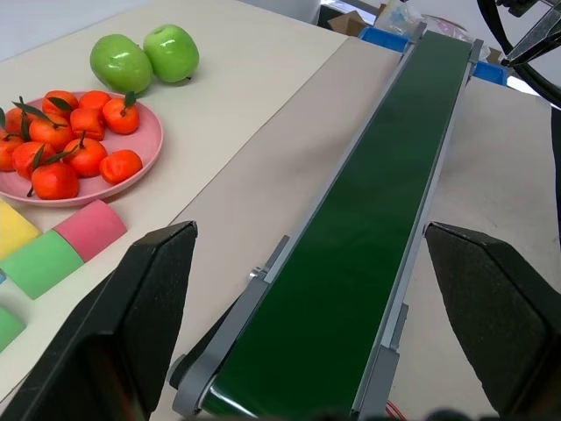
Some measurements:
point (472,214) z distance from camera	397 mm
farther of point (64,85) and point (77,250)	point (64,85)
camera distance difference point (341,70) vs point (152,133)	180 mm
distance camera to point (345,71)	595 mm
camera depth of point (458,318)	84 mm
straight-line distance point (472,214) to point (64,85)	563 mm
